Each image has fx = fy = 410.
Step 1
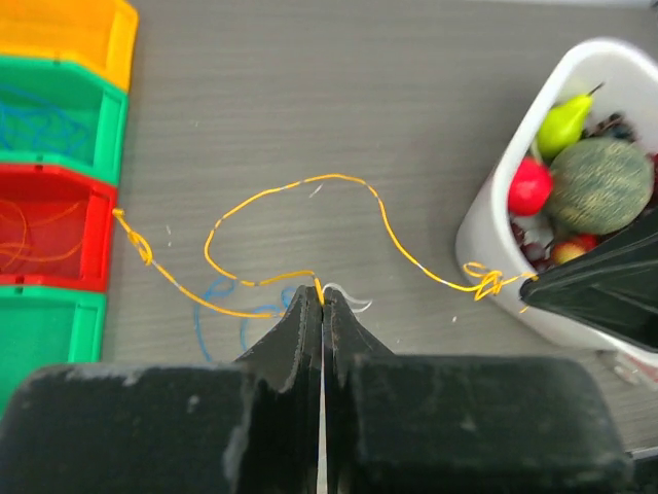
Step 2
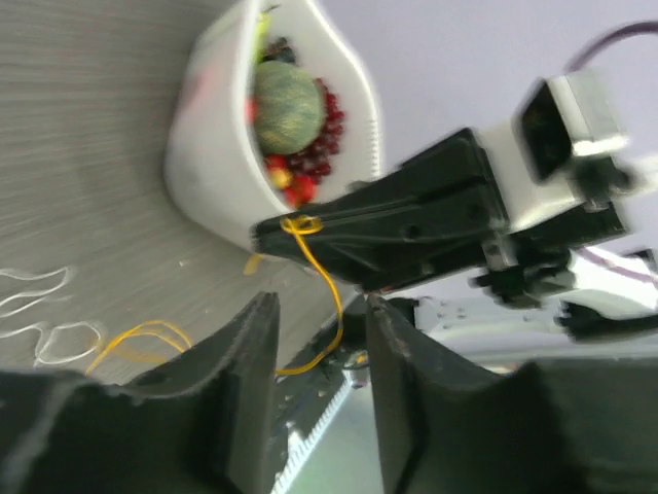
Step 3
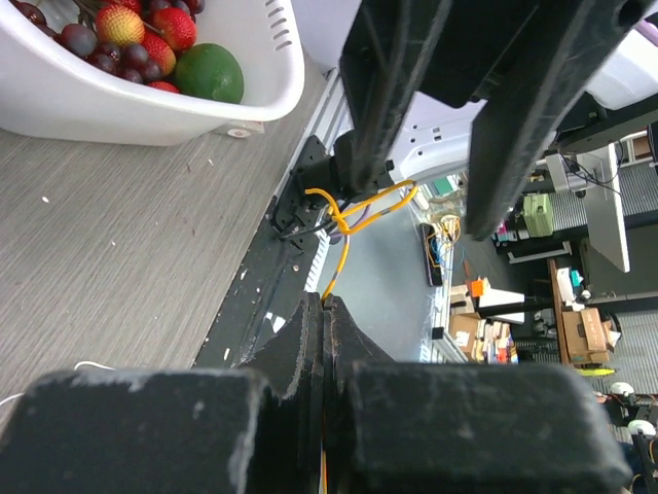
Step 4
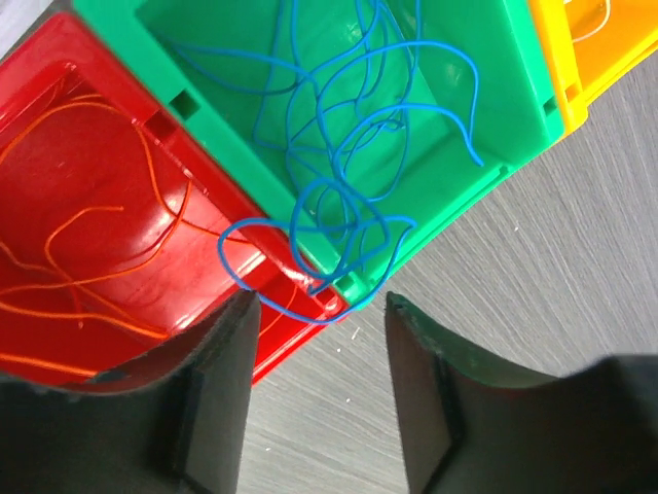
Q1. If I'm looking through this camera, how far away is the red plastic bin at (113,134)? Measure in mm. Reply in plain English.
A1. The red plastic bin at (113,134) sits about 179 mm away.

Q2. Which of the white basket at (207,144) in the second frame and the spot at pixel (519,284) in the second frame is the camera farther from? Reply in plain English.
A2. The more distant is the white basket at (207,144) in the second frame.

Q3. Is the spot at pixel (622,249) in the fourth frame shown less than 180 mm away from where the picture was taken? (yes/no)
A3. No

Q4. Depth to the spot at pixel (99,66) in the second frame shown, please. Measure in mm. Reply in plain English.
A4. 411 mm or so.

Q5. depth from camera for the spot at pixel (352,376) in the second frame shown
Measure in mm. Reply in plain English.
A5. I'd say 701 mm.

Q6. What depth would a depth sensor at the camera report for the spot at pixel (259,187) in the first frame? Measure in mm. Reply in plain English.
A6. Roughly 510 mm from the viewpoint.

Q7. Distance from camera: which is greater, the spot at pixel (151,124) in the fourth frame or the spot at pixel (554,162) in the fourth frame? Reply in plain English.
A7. The spot at pixel (554,162) in the fourth frame, by depth.

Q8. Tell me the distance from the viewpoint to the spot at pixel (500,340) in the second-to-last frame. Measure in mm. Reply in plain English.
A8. Looks like 2545 mm.

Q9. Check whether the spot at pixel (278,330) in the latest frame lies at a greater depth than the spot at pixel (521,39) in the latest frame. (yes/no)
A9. Yes

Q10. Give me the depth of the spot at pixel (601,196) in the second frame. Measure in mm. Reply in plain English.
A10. Maybe 188 mm.

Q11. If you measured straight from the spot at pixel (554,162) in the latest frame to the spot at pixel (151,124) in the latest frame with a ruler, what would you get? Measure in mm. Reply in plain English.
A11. Straight line: 274 mm.

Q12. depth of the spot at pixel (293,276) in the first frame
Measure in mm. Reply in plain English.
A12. Close to 488 mm.

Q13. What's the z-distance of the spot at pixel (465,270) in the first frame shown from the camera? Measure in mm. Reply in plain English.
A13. 506 mm from the camera.

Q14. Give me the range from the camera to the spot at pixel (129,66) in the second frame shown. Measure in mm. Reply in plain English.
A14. Around 443 mm.

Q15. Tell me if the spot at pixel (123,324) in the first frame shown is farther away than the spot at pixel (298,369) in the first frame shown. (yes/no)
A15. Yes

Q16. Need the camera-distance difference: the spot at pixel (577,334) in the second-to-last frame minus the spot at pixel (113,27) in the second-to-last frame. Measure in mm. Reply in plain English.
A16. It's 2171 mm deeper.

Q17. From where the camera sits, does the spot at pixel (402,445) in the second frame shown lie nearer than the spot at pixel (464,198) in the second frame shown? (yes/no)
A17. Yes

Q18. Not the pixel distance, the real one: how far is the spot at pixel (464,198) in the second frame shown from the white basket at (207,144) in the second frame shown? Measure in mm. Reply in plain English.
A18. My estimate is 272 mm.

